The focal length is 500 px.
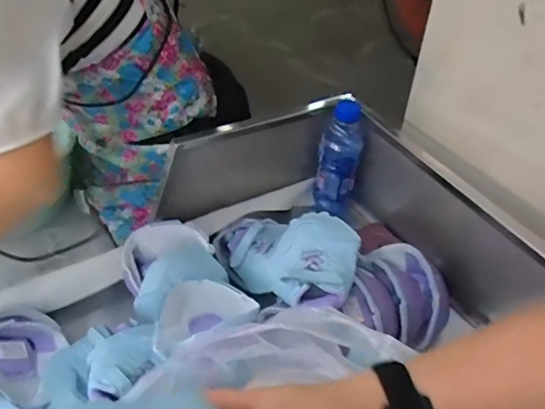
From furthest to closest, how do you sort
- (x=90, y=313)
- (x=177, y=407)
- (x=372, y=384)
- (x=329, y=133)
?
(x=329, y=133) → (x=90, y=313) → (x=372, y=384) → (x=177, y=407)

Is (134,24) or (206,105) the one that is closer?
(134,24)

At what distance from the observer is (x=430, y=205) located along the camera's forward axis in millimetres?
778

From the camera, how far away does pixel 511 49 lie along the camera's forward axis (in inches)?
23.84

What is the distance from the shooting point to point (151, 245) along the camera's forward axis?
28.42 inches

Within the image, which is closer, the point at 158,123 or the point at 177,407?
the point at 177,407

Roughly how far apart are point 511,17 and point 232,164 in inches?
17.52

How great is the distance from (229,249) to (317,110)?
0.913ft

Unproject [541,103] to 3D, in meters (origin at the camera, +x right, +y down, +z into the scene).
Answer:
(0.325, -0.122, 0.601)

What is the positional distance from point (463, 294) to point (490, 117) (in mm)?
274

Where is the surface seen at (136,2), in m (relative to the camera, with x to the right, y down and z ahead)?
(-0.187, -0.277, 0.689)

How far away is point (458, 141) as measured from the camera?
2.393ft

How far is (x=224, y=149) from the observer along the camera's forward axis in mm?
806

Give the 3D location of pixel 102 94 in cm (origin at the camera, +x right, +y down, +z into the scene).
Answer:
(-24.6, -15.9, 72.6)

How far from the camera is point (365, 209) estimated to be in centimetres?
92.4

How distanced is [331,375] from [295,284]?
175 mm

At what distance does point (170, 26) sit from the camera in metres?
0.756

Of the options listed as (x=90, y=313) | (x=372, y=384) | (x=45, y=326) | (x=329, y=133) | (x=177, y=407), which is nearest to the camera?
(x=177, y=407)

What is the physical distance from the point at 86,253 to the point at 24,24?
1.353ft

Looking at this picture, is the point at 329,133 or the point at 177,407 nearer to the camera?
the point at 177,407

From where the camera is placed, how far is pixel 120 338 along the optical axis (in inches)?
24.30

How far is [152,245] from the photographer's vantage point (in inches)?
28.41

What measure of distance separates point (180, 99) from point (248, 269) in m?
0.291
